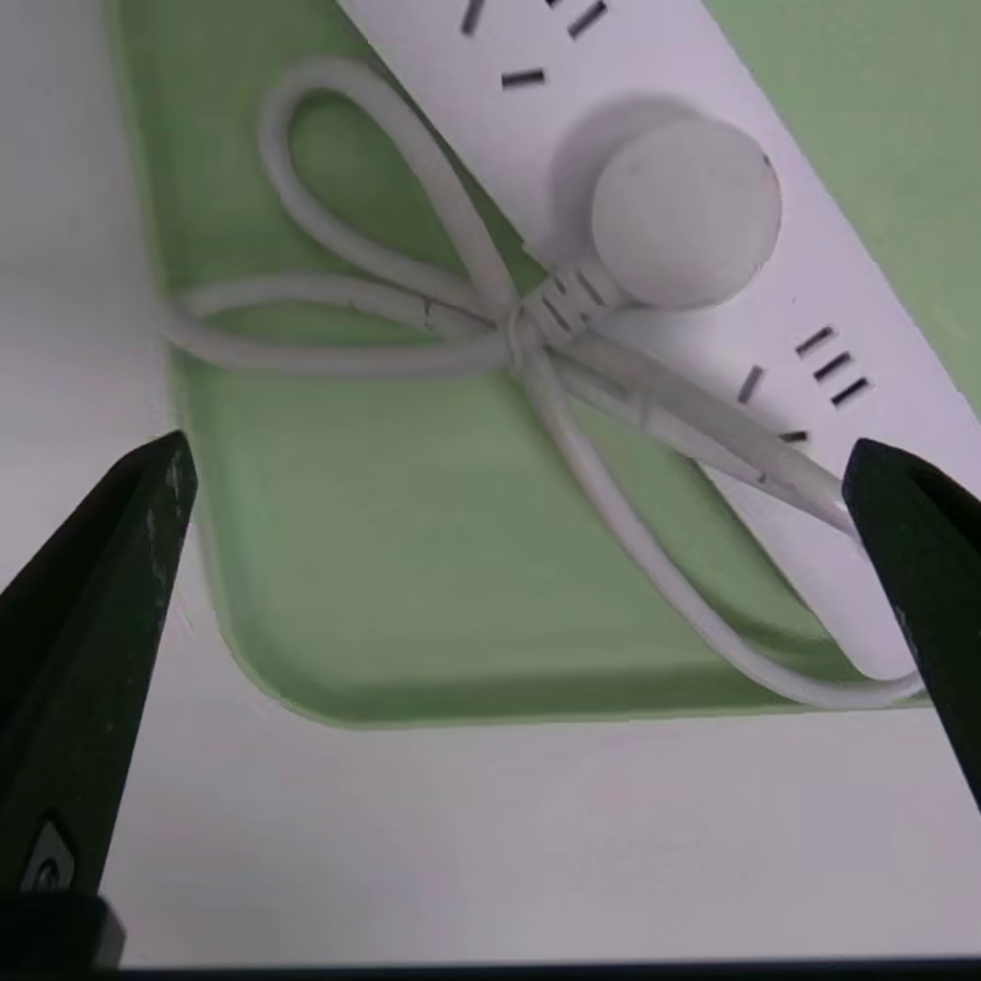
Jaw opening for the round white plug located at (684,211)? Answer in m.
0.031
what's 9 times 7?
It's 63
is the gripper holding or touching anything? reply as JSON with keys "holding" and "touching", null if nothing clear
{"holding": null, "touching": null}
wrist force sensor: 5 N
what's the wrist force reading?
5 N
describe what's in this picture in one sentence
Open dark gripper fingers are over a green tray on a white surface, with a white power strip and a bundled white cord whose round plug sits on the strip.
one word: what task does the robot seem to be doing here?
Unplugging
